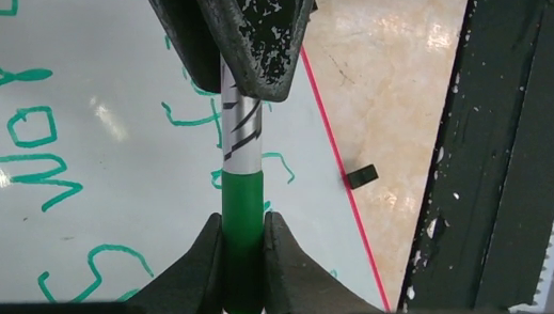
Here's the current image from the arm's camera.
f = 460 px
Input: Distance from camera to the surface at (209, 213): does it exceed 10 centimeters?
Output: Yes.
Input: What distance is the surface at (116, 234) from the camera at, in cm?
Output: ~22.4 centimeters.
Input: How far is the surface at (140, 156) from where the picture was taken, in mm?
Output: ~242 millimeters.
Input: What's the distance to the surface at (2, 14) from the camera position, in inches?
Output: ~8.0 inches.
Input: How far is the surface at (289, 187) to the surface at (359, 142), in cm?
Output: ~10.6 centimeters.
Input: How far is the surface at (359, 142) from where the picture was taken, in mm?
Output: ~407 millimeters.
